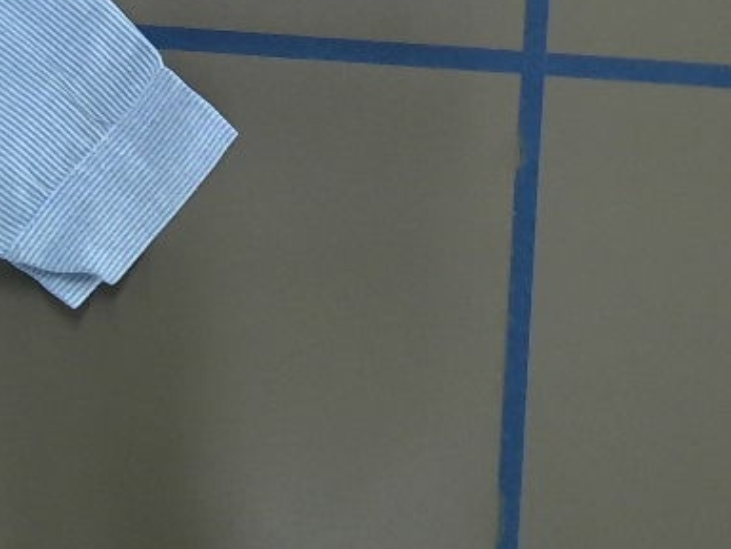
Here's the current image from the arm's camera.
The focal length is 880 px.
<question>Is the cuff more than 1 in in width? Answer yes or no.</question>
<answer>yes</answer>
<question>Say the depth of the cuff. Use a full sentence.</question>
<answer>In this image, the depth of the cuff is roughly 14.8 in.</answer>
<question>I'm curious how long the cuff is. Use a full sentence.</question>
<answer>From one end to the other, the cuff is roughly 4.0 in.</answer>
